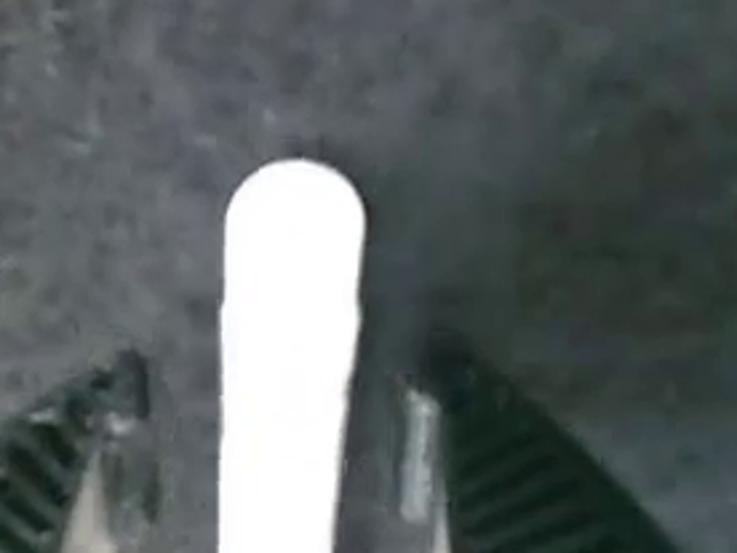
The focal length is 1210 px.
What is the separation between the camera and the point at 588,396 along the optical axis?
0.123m

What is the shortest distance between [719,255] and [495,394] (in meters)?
0.024

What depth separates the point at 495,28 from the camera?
0.316 ft

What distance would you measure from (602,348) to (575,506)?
0.019 metres

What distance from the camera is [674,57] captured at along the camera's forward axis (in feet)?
0.317

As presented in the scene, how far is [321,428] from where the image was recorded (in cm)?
12.6

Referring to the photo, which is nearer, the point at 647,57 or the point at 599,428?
the point at 647,57

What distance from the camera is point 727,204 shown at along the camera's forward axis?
106 mm

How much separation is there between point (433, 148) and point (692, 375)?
3.5cm

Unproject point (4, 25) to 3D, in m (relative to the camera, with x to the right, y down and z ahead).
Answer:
(-0.031, -0.022, 0.101)

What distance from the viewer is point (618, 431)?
126 mm

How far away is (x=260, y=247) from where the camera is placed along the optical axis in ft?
0.366

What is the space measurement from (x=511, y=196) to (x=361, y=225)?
1.4cm

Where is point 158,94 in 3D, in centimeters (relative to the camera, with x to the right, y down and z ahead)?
(-1.8, -1.6, 10.4)

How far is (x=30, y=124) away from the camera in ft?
0.354

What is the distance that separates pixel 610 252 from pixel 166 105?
41 mm

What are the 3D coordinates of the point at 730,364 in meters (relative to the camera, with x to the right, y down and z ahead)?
(0.033, 0.008, 0.118)

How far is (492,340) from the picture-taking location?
0.119m

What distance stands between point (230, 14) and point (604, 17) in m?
0.029
